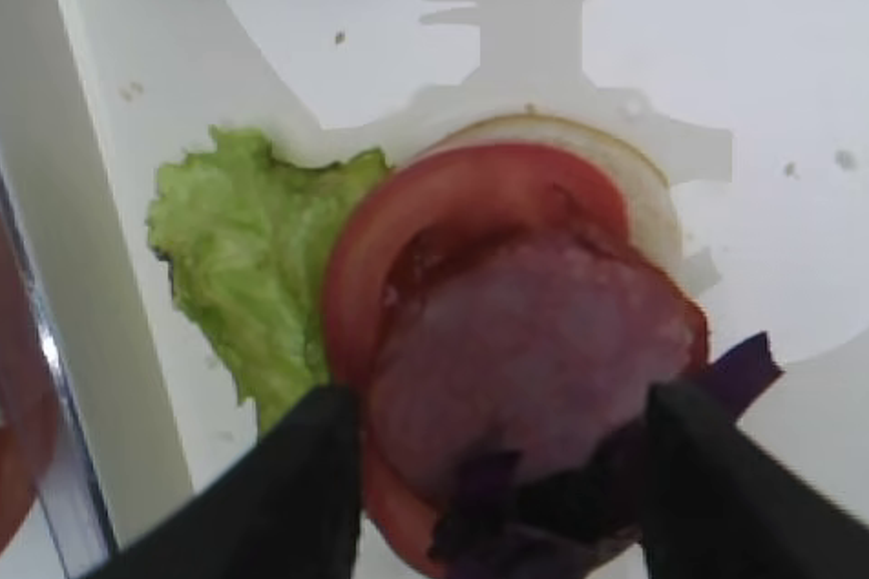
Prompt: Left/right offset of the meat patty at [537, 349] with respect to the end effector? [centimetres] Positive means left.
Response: -0.7

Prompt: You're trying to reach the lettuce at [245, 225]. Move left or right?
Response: left

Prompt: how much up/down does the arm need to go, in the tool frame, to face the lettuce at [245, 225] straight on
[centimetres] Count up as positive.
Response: 0.5

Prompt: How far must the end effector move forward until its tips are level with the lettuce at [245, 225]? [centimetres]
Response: 7.5

